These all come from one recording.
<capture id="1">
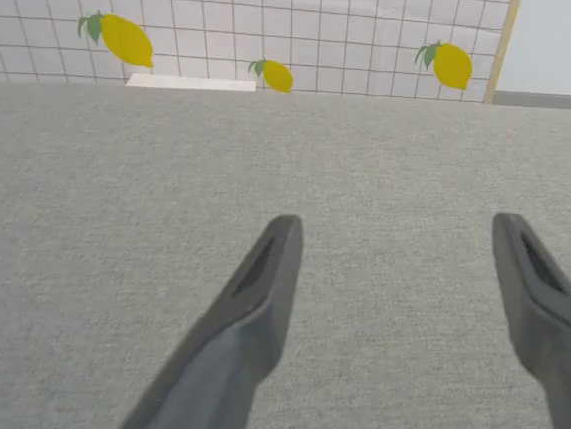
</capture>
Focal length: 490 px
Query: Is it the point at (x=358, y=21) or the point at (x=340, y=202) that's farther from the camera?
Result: It's the point at (x=358, y=21).
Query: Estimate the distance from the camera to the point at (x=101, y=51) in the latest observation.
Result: About 81 centimetres from the camera.
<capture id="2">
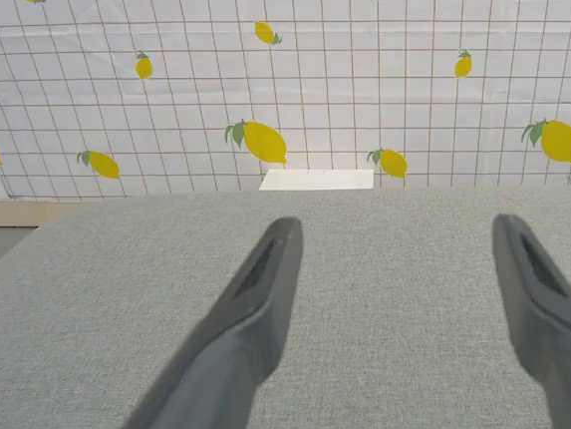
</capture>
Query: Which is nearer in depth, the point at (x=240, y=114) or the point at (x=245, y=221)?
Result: The point at (x=245, y=221) sits closer.
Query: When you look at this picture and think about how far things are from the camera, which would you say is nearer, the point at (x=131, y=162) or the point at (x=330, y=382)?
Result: the point at (x=330, y=382)
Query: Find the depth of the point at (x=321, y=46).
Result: Depth: 78 centimetres.
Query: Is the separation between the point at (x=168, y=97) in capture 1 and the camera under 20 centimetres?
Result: Nope
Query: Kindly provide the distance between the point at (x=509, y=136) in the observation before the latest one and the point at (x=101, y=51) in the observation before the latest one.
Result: My estimate is 68 centimetres.
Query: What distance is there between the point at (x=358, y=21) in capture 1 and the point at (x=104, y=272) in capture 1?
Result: 64 centimetres or so.
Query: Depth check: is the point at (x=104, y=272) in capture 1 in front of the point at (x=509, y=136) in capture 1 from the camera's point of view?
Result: Yep
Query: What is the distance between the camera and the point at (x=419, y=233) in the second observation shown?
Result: Around 36 centimetres.
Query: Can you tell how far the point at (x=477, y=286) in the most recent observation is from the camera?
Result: Its depth is about 30 centimetres.
